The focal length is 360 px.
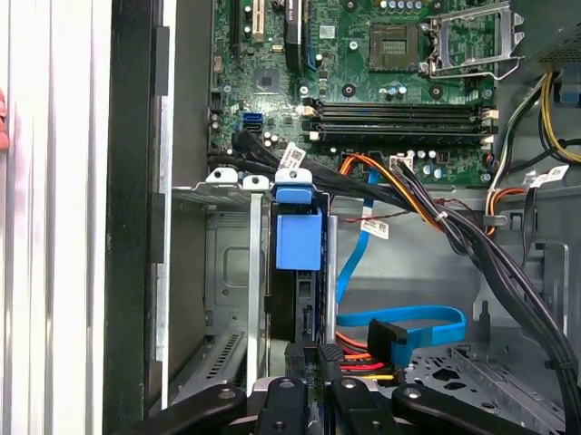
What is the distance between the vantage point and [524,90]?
31.5 centimetres

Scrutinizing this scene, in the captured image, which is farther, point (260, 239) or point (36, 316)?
point (36, 316)

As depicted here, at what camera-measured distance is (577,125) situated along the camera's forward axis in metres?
0.317

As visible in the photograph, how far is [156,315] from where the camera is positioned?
0.164 m

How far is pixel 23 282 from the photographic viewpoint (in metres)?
0.340

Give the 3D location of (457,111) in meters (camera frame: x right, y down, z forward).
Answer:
(0.143, -0.094, 0.302)

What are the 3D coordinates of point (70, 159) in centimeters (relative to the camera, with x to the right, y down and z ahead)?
(-20.8, -6.1, 33.9)

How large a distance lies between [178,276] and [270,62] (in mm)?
201

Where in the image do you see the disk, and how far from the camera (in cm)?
(297, 304), 17.7 cm

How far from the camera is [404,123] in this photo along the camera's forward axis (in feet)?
0.995

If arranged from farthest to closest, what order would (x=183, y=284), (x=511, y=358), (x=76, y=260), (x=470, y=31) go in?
(x=76, y=260)
(x=470, y=31)
(x=511, y=358)
(x=183, y=284)

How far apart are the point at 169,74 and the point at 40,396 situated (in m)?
0.343

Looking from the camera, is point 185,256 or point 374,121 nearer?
point 185,256

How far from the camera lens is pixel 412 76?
0.311m

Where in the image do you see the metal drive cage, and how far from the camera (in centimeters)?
(228, 273), 32.4 centimeters

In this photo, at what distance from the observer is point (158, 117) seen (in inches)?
6.41

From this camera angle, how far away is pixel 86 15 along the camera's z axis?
339 millimetres

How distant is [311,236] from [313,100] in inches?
6.86

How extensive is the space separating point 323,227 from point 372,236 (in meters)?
0.159
